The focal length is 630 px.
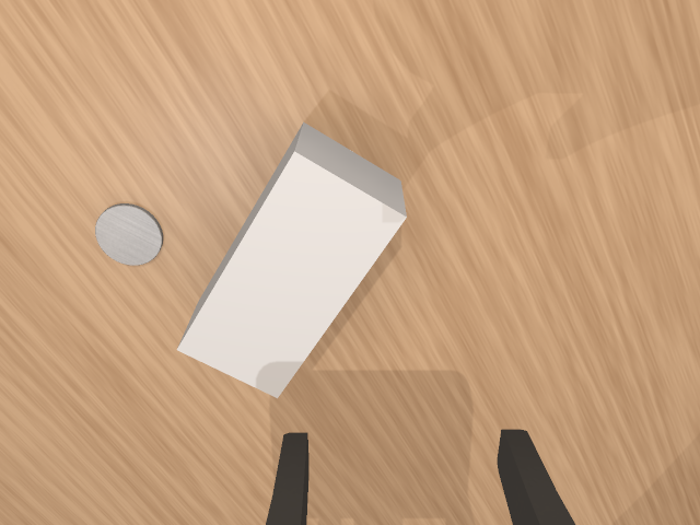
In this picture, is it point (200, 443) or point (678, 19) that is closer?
point (678, 19)

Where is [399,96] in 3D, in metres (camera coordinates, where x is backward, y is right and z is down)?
(-0.186, 0.015, -0.049)

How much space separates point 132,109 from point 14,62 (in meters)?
0.04

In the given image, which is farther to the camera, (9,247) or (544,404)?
(544,404)

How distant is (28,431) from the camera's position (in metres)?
0.25

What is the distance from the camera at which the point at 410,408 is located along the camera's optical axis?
0.24 metres

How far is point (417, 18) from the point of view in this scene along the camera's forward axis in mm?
176

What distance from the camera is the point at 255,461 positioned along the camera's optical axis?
0.25 metres

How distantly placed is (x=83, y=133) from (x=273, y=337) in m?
0.09

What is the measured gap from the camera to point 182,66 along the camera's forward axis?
183 mm

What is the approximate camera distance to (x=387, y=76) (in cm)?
18.4

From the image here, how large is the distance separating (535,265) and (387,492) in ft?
0.38

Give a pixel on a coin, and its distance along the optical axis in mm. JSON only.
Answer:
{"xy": [129, 234], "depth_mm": 206}

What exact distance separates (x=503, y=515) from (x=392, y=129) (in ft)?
0.56

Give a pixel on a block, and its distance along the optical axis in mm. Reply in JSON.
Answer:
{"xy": [294, 261], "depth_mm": 179}

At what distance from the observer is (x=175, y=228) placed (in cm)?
20.7

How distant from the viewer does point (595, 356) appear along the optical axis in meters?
0.23

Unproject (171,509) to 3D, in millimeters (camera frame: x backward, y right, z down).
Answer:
(-266, -75, 103)

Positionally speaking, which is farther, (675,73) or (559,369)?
(559,369)
